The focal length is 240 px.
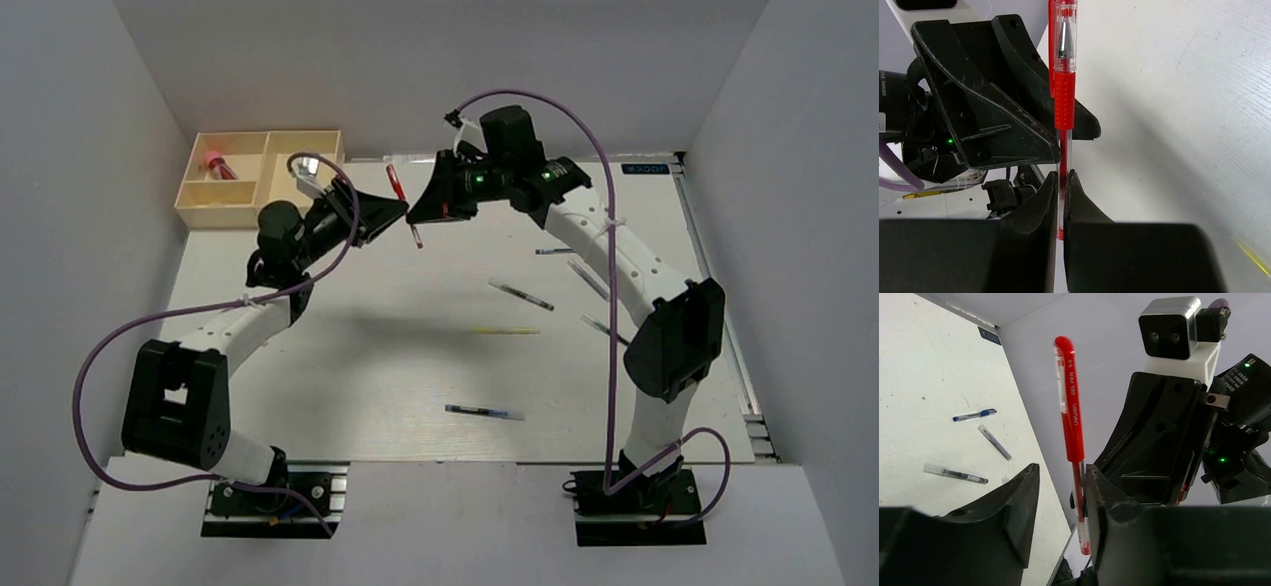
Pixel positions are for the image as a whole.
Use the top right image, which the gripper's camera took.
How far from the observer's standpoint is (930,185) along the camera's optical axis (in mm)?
306

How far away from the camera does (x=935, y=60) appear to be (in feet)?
0.465

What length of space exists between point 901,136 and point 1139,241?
0.255m

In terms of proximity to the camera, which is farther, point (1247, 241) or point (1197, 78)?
point (1197, 78)

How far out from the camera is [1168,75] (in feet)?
1.250

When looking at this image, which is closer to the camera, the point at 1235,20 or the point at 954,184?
the point at 1235,20

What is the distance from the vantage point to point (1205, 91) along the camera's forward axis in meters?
0.343

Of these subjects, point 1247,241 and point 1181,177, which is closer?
point 1247,241

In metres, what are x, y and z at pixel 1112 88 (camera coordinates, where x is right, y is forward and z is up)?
(0.072, 0.462, 0.120)

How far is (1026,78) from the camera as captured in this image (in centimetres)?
17.5

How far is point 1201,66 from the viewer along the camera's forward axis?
0.347 metres

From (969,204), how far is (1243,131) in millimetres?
484

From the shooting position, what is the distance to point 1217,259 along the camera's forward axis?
1.088 ft

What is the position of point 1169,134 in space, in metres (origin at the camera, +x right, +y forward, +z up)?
(0.150, 0.381, 0.025)

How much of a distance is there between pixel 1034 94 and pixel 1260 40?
0.305m

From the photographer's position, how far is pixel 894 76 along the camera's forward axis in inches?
8.17

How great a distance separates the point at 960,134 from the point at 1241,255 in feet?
1.193
